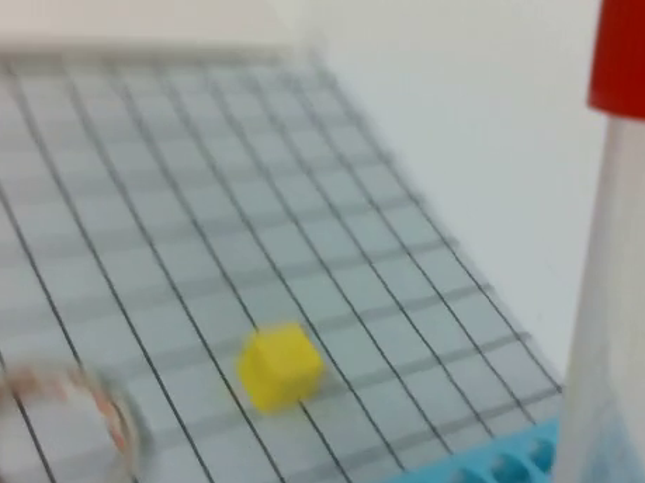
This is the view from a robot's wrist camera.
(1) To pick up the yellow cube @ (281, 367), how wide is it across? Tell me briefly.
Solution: 52 mm, roughly.
